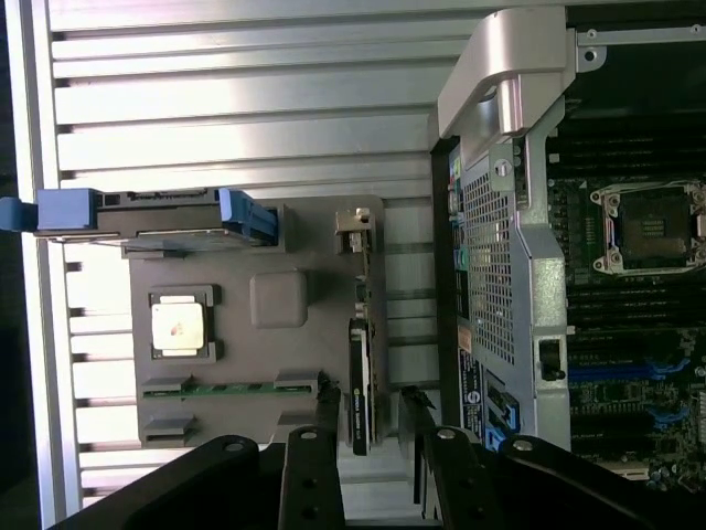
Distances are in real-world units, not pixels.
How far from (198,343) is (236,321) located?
3.6 cm

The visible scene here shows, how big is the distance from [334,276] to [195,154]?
16.1 centimetres

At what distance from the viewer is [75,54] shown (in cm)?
37.8

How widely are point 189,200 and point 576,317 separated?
0.307 m

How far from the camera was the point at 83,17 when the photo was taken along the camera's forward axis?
14.82 inches

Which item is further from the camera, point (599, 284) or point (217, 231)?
point (599, 284)

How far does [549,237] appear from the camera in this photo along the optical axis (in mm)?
214

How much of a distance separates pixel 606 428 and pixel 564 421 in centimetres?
19.6

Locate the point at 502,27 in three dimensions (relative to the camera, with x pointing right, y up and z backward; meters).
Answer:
(0.072, 0.116, -0.205)

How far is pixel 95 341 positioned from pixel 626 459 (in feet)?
1.517

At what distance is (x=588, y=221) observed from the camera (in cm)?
35.3

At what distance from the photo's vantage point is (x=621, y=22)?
204 millimetres

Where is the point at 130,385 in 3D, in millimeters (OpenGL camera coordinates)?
(-195, -102, -379)

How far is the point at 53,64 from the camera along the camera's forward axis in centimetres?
37.8

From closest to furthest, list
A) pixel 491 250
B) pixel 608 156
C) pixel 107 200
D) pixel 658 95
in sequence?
pixel 107 200, pixel 491 250, pixel 658 95, pixel 608 156

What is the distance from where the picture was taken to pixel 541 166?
0.722 ft

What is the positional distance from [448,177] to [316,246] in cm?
12.4

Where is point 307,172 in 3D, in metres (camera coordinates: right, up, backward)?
(-0.039, 0.084, -0.374)

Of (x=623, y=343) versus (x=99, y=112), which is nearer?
(x=623, y=343)

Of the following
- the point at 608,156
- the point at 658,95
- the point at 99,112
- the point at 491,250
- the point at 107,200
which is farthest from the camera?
the point at 99,112

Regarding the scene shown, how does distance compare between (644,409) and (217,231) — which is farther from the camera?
(644,409)

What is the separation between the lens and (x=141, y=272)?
1.209 feet

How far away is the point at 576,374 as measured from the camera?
35.5 cm
